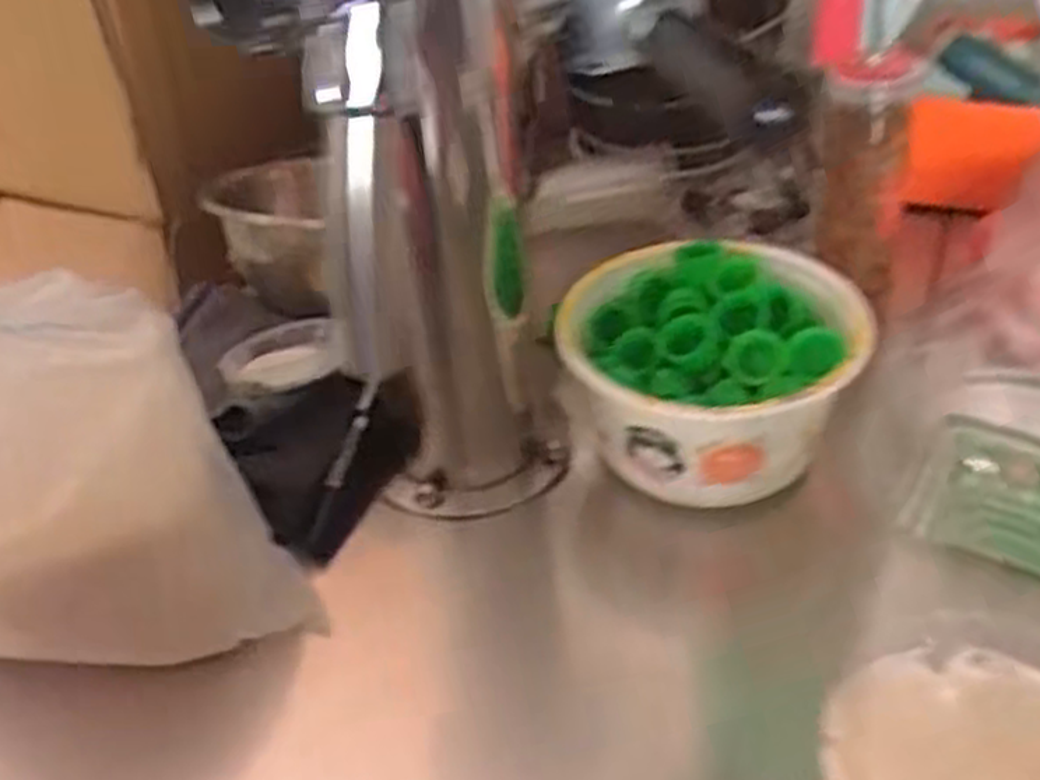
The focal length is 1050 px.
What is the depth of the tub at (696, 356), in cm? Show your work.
Endpoints: (553, 336), (877, 336)
Real span: about 19.7 cm
Apparent span = 877 - 553 = 324 px
Depth = focal length * real span / apparent span = 1050 * 19.7 / 324 = 63.8 cm
